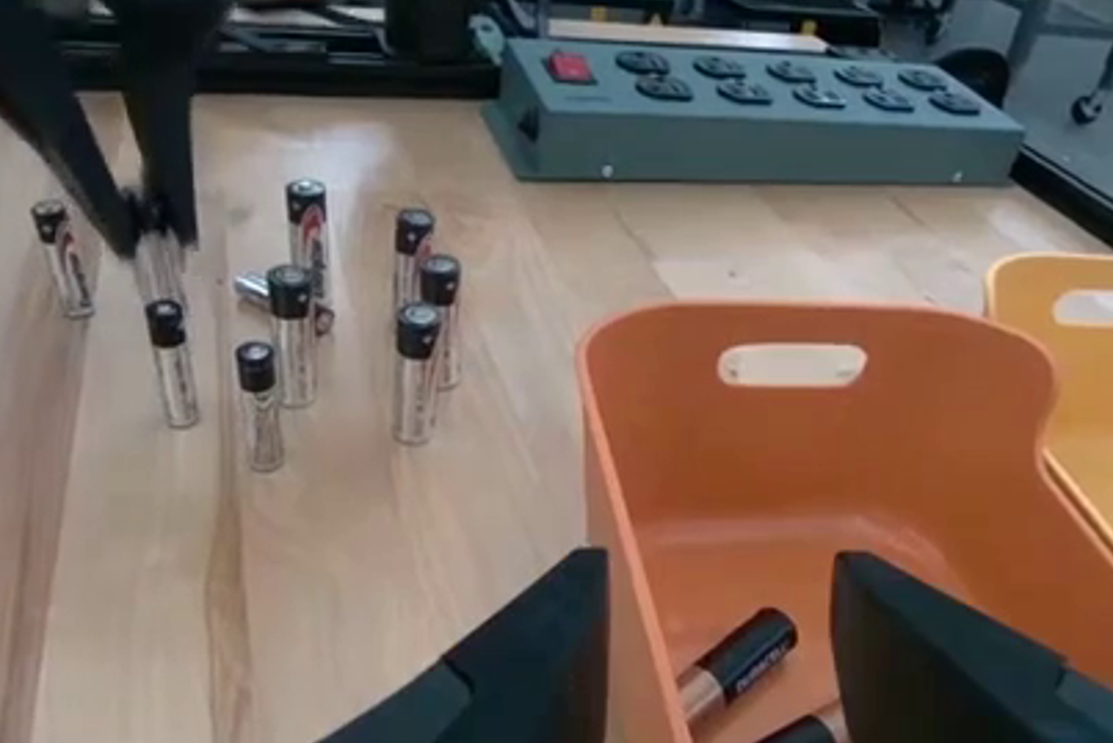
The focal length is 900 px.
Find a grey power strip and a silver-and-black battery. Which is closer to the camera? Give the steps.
Grey power strip: pixel (614, 111), depth ≈ 46.8 cm
Silver-and-black battery: pixel (56, 236), depth ≈ 30.8 cm
Compare the depths: 30.8 < 46.8
Answer: silver-and-black battery
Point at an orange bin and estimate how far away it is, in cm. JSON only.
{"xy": [760, 470], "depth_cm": 28.0}
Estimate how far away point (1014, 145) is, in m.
0.564
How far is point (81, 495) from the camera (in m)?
0.262
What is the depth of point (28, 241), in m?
0.360
